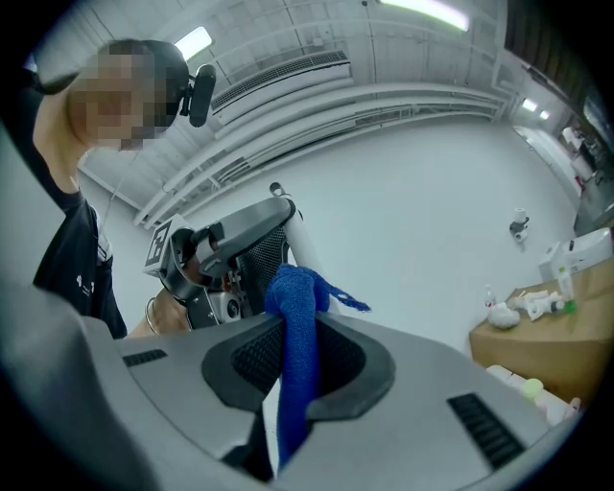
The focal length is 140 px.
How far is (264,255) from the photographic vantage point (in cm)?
17.6

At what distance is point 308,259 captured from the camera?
5.32 inches

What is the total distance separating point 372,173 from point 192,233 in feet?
4.40

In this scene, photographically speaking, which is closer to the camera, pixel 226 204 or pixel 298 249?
pixel 298 249

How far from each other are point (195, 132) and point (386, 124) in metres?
2.06

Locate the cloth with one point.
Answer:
(295,317)

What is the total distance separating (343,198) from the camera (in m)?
1.10

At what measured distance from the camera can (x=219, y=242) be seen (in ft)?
0.41

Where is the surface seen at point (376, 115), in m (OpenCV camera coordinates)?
(0.836, -1.465, 1.266)

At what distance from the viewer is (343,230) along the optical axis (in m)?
0.99

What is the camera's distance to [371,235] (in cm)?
91.9

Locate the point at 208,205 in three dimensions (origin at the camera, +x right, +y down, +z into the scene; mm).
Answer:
(-1239, -458, 1643)

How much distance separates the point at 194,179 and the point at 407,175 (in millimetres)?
2100

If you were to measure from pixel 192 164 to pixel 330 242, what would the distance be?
1539 mm

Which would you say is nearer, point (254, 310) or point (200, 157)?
point (254, 310)

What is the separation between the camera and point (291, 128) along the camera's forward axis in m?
1.15

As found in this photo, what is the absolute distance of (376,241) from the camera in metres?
0.89

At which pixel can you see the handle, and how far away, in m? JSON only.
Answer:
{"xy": [293, 235], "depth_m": 0.143}

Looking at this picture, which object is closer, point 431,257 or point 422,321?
point 422,321
